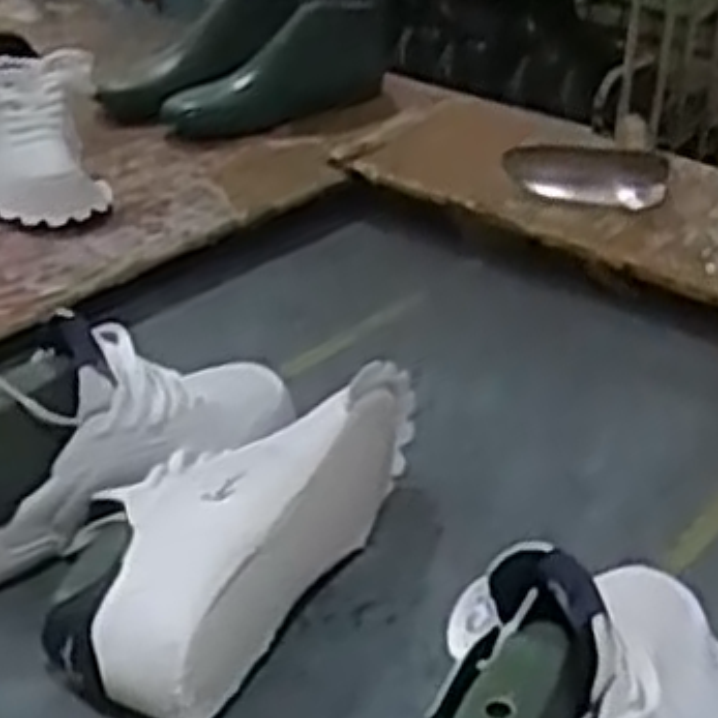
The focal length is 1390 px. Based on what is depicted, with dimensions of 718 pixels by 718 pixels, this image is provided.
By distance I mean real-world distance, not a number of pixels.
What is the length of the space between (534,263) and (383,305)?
0.136 m

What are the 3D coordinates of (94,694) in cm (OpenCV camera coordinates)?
(-13.8, 17.4, 73.1)

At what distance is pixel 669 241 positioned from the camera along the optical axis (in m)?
1.166

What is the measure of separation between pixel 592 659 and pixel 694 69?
1919mm

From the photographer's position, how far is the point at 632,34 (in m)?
2.157

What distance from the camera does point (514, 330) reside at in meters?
1.094

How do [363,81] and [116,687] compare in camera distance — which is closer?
[116,687]

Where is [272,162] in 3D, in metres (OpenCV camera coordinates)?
(-0.082, -0.185, 1.301)

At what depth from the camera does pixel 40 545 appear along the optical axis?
2.632ft

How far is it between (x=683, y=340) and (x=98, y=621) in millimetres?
572

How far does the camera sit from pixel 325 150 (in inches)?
51.65

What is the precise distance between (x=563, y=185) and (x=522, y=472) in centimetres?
36.4

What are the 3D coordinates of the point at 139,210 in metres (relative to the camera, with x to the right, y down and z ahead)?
(-0.190, -0.129, 1.192)

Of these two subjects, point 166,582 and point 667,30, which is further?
point 667,30

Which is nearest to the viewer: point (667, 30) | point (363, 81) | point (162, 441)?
point (162, 441)

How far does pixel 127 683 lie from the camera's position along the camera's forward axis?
27.32 inches

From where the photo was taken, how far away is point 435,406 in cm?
99.3

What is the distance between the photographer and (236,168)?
1.281 metres

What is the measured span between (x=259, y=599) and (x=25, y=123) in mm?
617

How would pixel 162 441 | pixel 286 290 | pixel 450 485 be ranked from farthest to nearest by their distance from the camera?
pixel 286 290 > pixel 450 485 > pixel 162 441

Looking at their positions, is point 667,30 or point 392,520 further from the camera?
point 667,30

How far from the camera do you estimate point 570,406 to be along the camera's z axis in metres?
0.996

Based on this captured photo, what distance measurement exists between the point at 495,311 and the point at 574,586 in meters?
0.509
